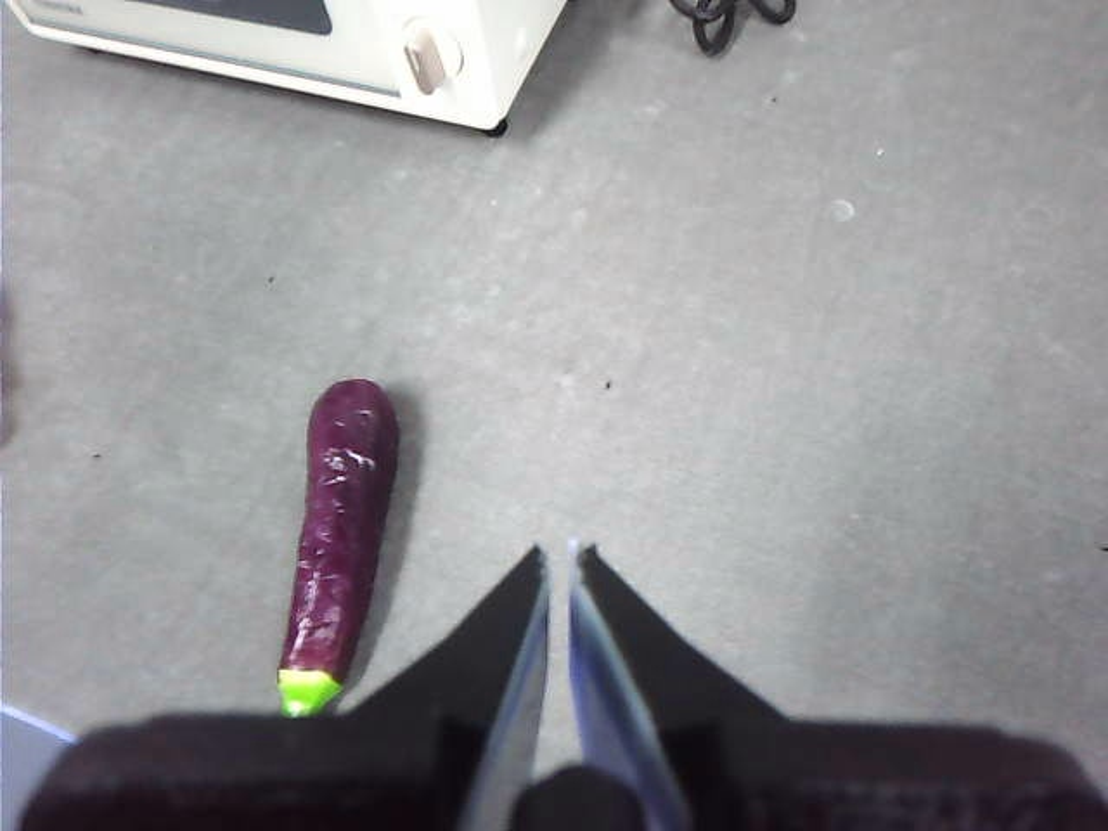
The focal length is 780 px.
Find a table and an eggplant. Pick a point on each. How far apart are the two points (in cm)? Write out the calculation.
Table: pixel (831, 399), depth ≈ 40.3 cm
Eggplant: pixel (343, 521), depth ≈ 35.2 cm
Offset across the image ≈ 24.4 cm
Depth offset = 40.3 - 35.2 = 5.1 cm
Distance = sqrt(offset across the image^2 + depth offset^2) = sqrt(24.4^2 + 5.1^2) = 24.9 cm
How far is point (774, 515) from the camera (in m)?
0.38
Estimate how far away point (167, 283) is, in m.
0.47
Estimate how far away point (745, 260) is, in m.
0.45
